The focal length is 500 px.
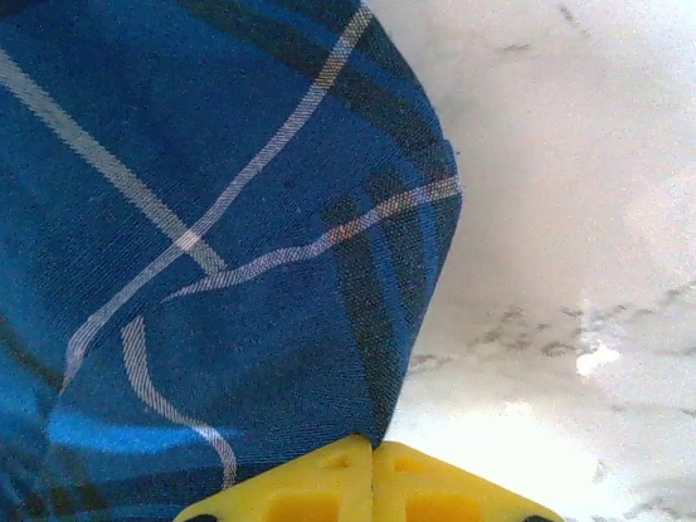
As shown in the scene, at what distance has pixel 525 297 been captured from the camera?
0.103 metres

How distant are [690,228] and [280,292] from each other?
0.085 meters

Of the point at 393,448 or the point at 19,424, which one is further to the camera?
the point at 19,424

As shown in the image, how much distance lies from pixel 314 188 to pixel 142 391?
0.215 feet

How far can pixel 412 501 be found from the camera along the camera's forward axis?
0.068m

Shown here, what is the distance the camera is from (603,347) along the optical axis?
101mm

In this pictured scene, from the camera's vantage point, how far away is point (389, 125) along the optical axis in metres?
0.101

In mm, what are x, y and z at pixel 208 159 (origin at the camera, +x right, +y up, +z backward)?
(-31, 22, -111)

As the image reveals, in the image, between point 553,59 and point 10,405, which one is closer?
point 553,59

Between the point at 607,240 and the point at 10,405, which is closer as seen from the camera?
the point at 607,240

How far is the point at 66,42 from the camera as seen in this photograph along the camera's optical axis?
0.370 feet

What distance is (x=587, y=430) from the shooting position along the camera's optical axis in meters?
0.106

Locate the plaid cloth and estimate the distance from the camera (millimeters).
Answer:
(345,347), 107 millimeters

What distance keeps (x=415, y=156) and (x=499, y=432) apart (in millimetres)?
64

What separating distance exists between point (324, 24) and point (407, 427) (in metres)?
0.090

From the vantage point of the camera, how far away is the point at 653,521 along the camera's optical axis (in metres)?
0.107

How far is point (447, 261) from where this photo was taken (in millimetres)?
105

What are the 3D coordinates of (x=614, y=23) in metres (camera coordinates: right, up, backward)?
(0.049, 0.044, -0.089)
